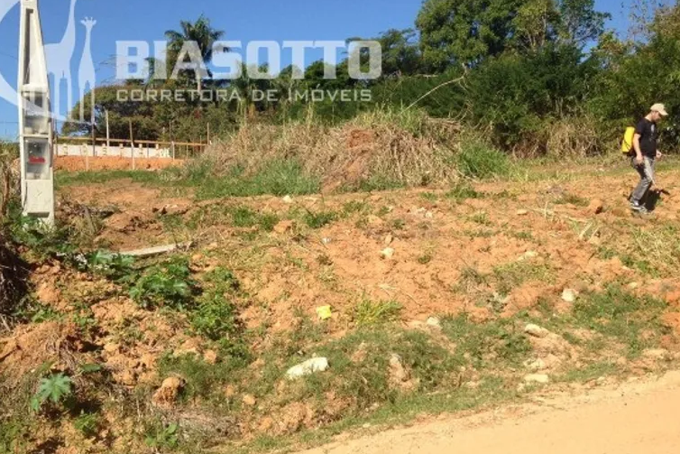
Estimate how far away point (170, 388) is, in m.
4.199
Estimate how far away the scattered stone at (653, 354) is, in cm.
487.1
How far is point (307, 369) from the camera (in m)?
4.492
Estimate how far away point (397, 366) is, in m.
4.535
